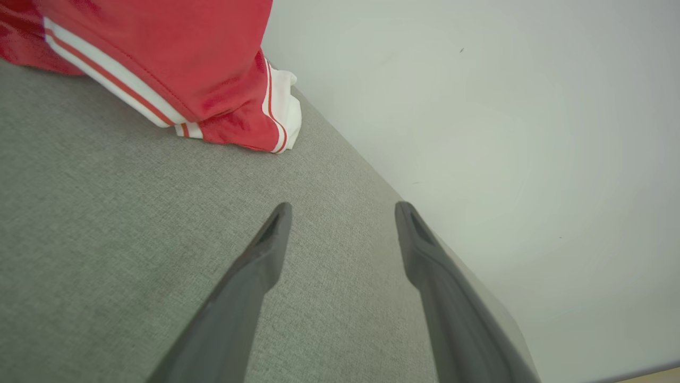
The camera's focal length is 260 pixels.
The estimated depth of the point at (59, 148) from the camera is 13.9 centimeters.
The point at (517, 127) is at a depth of 56.5 centimeters.
When the point at (584, 359) and the point at (118, 317) are compared by camera distance, the farther is the point at (584, 359).
The point at (548, 46) lies at roughly 48.0 centimeters from the camera.
The vector from the point at (584, 359) to the point at (517, 127) has a length of 102.8 centimeters.
As the crow flies, the point at (200, 117) to the point at (118, 317) is 12.8 centimeters.
In camera coordinates, the point at (609, 85) has a depth of 49.8 centimeters.
From the lens, the point at (200, 117) is about 17.4 centimeters away.
